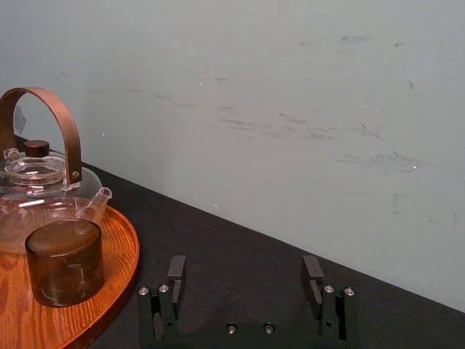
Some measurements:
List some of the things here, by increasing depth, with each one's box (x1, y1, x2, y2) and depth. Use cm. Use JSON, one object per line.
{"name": "round wooden tray", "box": [0, 206, 140, 349], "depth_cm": 25.0}
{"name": "brown glass cup", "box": [25, 219, 104, 307], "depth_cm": 25.7}
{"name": "glass teapot", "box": [0, 87, 112, 253], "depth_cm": 32.3}

